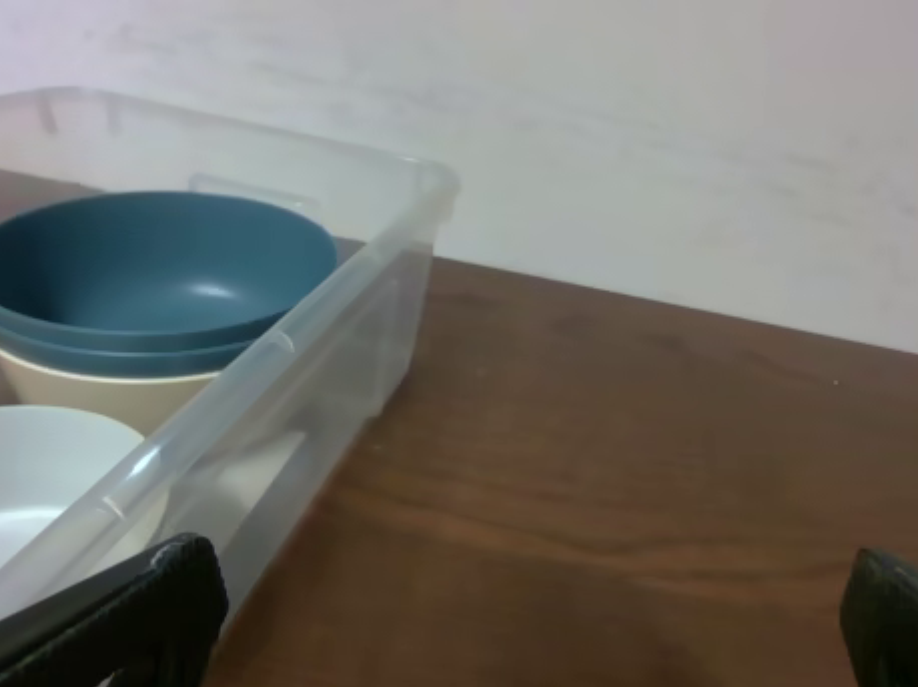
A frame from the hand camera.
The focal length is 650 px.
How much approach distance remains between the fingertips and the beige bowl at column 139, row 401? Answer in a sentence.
Measured along the approach axis, the fingertips are short of the beige bowl at column 139, row 401 by 168 mm.

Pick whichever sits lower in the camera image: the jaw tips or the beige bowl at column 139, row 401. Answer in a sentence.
In the camera image, the jaw tips appear lower than the beige bowl at column 139, row 401.

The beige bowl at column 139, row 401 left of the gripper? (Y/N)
Y.

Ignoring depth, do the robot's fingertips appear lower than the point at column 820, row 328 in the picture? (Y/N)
Y.

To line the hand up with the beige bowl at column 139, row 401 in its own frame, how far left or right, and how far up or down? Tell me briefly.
Go 163 mm to the left and 59 mm down.

